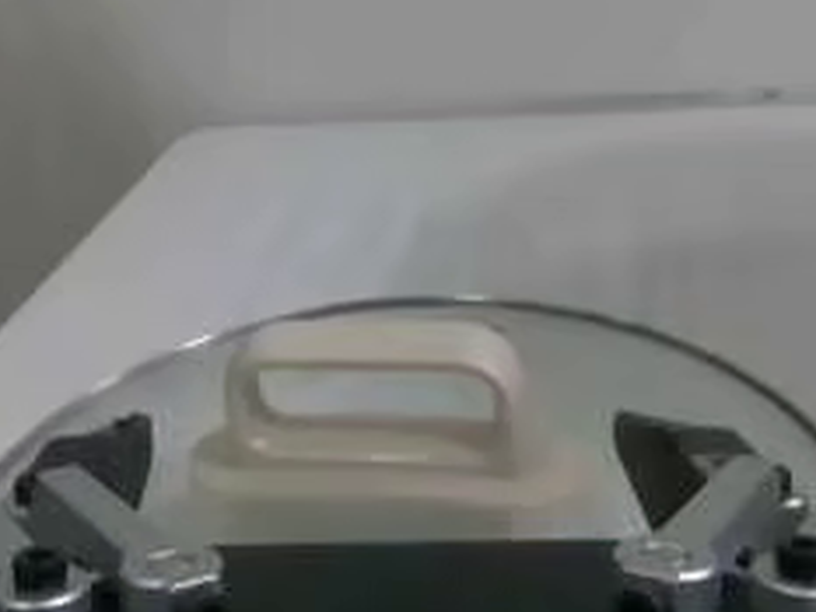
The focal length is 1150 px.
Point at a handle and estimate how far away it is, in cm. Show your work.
Position in the image: (372, 347)
Endpoints: (225, 385), (519, 401)
Span in pixels = √((519 - 225)² + (401 - 385)²) = 294 px
Physical span ≈ 8.5 cm
Distance = focal length × physical span / span in pixels = 1150 × 8.5 / 294 = 33.2 cm
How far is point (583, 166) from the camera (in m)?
0.61
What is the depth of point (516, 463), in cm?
32.1
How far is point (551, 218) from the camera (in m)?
0.55
